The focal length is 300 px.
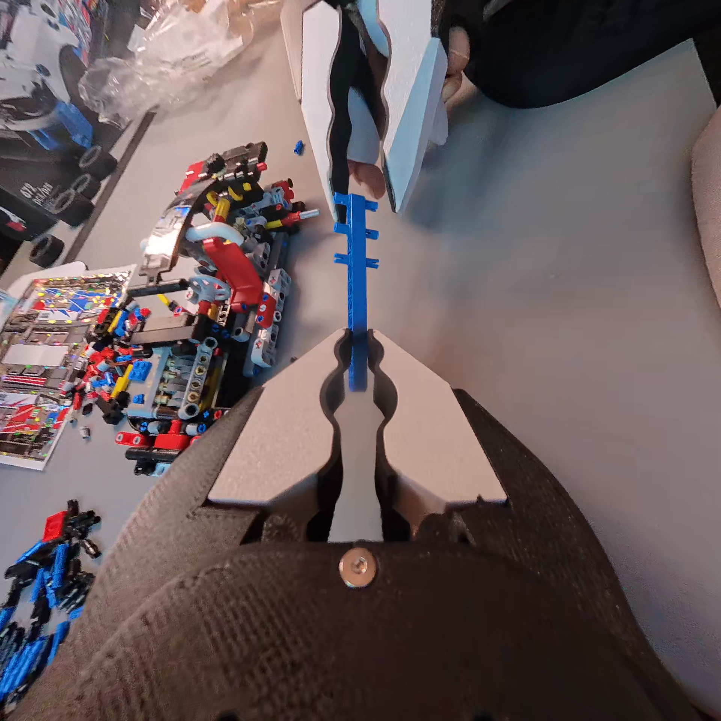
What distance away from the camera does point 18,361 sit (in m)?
0.309

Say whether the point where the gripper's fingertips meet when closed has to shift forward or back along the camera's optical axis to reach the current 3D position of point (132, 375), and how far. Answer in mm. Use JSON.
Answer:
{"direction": "forward", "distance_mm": 93}

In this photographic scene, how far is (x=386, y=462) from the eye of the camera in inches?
2.85

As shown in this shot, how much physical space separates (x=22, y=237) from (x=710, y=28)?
74.8cm

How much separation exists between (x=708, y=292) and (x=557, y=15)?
213 mm

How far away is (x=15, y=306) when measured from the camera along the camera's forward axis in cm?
34.4

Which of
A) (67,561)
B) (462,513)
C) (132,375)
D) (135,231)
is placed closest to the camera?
(462,513)

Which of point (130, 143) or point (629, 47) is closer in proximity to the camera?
point (629, 47)

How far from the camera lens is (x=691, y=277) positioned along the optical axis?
13.9cm

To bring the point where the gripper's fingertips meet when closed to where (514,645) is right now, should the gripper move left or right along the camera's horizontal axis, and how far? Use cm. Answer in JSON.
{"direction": "right", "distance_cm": 2.1}

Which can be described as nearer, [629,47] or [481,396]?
[481,396]

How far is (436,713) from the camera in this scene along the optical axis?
37 millimetres

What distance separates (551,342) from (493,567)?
13.0 cm

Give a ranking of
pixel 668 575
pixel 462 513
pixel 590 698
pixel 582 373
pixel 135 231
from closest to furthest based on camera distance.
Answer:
1. pixel 590 698
2. pixel 462 513
3. pixel 668 575
4. pixel 582 373
5. pixel 135 231

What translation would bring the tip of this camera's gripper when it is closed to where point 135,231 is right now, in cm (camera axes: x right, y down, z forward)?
(-25.5, -13.1, 19.0)

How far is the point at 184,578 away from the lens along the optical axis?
49 mm

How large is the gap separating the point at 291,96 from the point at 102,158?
0.976 ft

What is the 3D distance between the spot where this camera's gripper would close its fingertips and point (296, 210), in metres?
0.154

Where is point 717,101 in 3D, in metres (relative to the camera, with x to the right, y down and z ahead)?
(0.200, -0.145, 0.169)

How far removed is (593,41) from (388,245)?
17.0 centimetres

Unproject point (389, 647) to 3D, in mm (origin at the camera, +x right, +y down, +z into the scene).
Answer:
(4, 40, 42)

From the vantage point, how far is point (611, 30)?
18.2cm

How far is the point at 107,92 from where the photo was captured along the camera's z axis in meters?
0.383

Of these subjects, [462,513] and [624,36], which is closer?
[462,513]

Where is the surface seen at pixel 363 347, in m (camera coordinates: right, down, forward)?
(0.001, -0.006, 0.147)

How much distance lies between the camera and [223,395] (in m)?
0.186

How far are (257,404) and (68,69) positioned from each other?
632 mm
